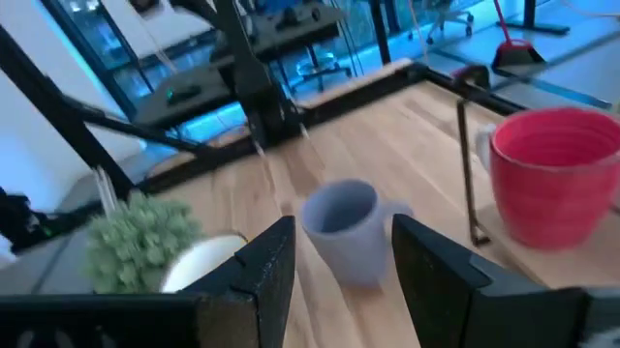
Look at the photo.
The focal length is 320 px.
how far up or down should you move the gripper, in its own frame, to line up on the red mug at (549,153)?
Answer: down by 2.2 centimeters
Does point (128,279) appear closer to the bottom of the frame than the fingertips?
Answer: yes
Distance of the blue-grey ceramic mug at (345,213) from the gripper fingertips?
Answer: 27.6 centimeters
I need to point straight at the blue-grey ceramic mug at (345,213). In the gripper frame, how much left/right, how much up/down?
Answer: right by 2.5 centimeters / down by 12.2 centimeters
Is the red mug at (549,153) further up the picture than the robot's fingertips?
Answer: yes
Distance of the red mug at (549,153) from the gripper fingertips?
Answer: 25.5 centimeters
